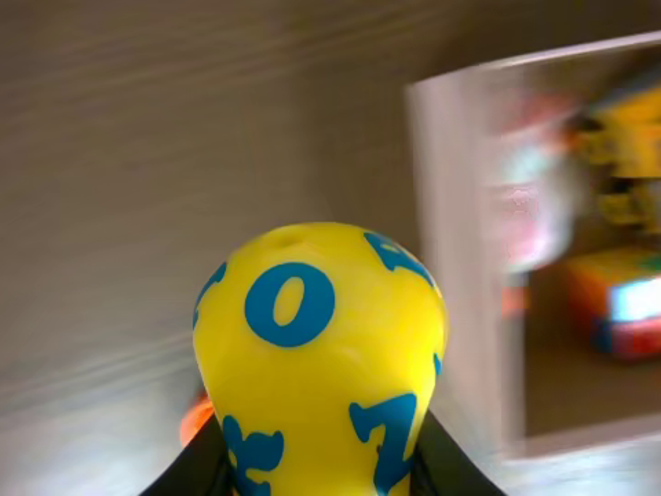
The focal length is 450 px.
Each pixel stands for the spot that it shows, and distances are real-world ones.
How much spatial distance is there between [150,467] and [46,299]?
142 mm

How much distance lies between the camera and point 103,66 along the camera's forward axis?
246 millimetres

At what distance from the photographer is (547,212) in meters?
0.243

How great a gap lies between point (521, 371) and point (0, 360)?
1.108 ft

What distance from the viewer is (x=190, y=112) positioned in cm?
25.6

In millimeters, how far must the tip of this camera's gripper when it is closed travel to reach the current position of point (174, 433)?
264

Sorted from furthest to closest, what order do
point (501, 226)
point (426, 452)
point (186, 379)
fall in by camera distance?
point (186, 379), point (501, 226), point (426, 452)

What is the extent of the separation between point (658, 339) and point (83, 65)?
14.43 inches

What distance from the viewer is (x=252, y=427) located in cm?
6.7

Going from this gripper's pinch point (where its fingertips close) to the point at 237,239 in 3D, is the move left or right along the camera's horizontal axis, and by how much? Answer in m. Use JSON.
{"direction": "left", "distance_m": 0.056}

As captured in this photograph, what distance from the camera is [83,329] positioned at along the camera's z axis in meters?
0.288

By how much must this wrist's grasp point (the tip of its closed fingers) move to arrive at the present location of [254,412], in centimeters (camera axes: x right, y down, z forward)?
(-1.0, -0.9, -2.8)

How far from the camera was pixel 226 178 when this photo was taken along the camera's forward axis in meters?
0.268

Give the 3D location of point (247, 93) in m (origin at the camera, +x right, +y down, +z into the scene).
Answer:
(-0.048, -0.089, 0.255)

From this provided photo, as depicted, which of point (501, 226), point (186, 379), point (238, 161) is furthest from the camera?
point (186, 379)

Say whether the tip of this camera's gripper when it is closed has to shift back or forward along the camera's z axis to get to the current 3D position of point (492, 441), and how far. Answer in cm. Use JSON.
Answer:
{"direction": "forward", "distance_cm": 12.7}

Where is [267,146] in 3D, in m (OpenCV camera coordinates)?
(-0.037, -0.060, 0.265)

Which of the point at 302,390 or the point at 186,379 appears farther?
the point at 186,379

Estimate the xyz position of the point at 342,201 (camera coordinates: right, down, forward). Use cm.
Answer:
(0.7, -2.9, 27.8)

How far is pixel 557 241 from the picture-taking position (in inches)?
9.91

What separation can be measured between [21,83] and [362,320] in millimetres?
270

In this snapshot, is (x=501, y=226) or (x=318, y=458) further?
(x=501, y=226)

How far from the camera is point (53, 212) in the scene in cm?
26.5

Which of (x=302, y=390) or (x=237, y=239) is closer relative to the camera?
(x=302, y=390)

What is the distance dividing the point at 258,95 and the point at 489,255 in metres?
0.155

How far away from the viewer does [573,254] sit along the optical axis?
0.958ft

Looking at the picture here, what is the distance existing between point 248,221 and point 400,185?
0.315 ft
